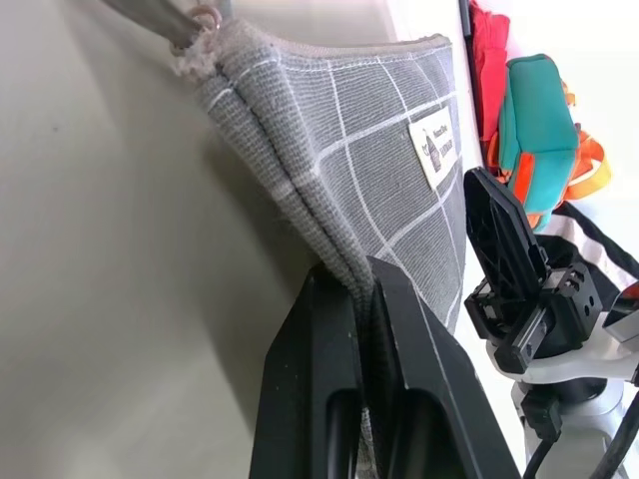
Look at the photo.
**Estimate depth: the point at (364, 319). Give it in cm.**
7.3 cm

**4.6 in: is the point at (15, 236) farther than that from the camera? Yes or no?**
No

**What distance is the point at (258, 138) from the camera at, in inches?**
2.6 in

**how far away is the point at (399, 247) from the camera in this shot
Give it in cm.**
11.6 cm

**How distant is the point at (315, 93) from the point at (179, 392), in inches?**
2.9 in

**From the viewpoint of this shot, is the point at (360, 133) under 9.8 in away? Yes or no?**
Yes

